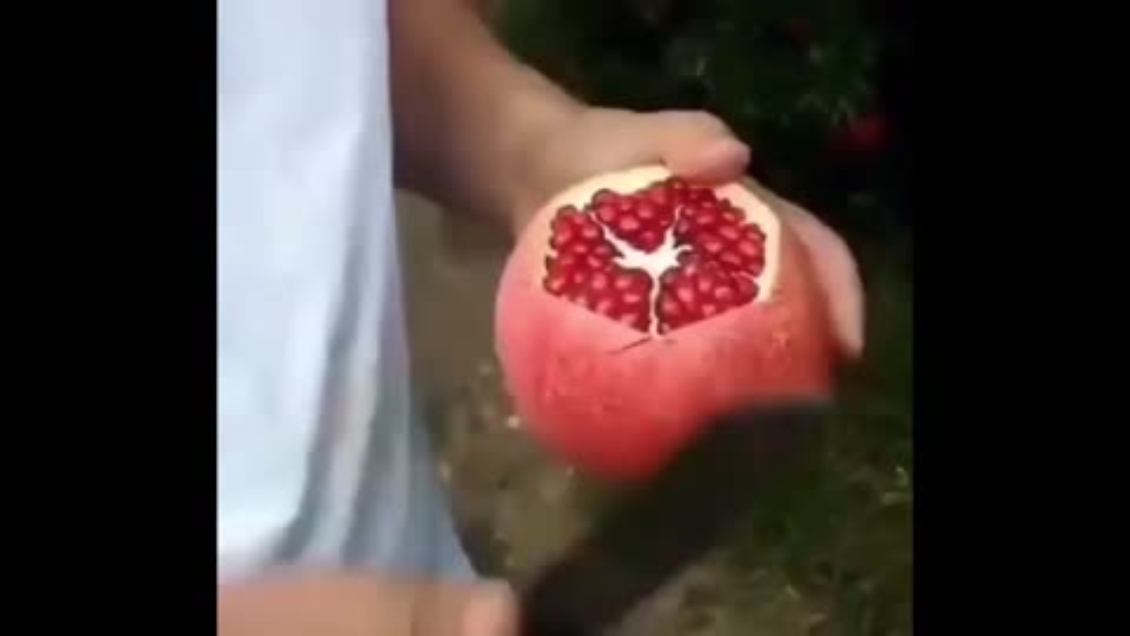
Question: Estimate the distance from the camera to the pomegranate near x=653, y=319. Answer in a sentence.
Answer: The picture puts the pomegranate near x=653, y=319 at a depth of 989 millimeters.

Question: How far away from the viewer does the spot at pixel x=634, y=34 sit? Answer in a sentence.
Answer: In camera coordinates, the spot at pixel x=634, y=34 has a depth of 1049 millimeters.

Question: depth of the spot at pixel x=730, y=333
Answer in a sentence.
Answer: In this image, the depth of the spot at pixel x=730, y=333 is roughly 986 millimeters.

